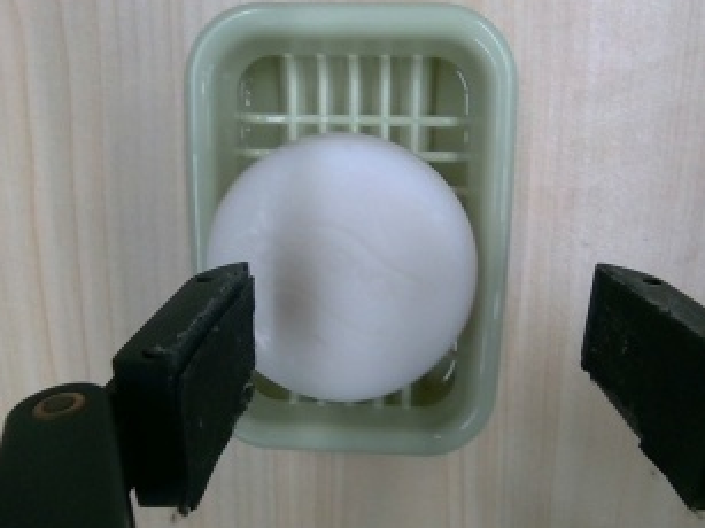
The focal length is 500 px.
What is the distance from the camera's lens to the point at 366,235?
0.111 metres

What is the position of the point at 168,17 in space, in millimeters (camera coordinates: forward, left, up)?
(158, 57, 77)

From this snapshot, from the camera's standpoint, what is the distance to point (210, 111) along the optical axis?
0.132 metres

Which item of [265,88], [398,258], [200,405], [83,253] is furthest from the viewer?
[83,253]

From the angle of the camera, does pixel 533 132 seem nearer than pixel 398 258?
No

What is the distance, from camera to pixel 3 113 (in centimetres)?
16.9

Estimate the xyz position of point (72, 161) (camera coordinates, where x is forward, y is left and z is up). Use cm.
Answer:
(17.0, 9.3, 3.4)

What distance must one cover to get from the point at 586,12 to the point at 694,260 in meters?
0.086

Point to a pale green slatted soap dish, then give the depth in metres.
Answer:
(501, 127), 0.124 metres

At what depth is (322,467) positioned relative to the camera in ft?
0.604

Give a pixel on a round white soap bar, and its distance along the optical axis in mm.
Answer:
(343,265), 112 mm

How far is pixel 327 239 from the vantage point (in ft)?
0.365

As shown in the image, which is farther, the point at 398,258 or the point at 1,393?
the point at 1,393

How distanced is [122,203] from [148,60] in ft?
0.154

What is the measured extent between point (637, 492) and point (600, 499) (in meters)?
0.013

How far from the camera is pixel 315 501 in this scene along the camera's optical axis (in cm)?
18.8

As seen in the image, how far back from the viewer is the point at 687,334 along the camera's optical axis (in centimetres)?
7.0

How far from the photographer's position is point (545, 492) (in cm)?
17.8

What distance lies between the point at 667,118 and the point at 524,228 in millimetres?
54
